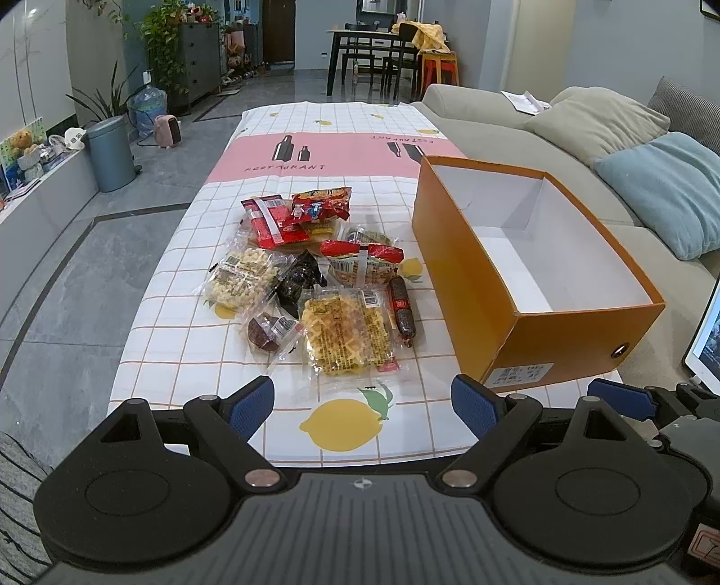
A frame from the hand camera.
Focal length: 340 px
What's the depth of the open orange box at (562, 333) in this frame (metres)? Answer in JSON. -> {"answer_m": 0.249}
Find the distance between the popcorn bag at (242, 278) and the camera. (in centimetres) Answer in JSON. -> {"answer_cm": 36.0}
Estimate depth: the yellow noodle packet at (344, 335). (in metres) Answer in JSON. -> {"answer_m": 0.321}
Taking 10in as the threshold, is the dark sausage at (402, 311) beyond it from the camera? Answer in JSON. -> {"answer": true}
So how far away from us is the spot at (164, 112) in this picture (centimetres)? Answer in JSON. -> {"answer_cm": 205.8}
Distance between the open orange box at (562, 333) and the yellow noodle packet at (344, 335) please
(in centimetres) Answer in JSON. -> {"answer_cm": 20.1}
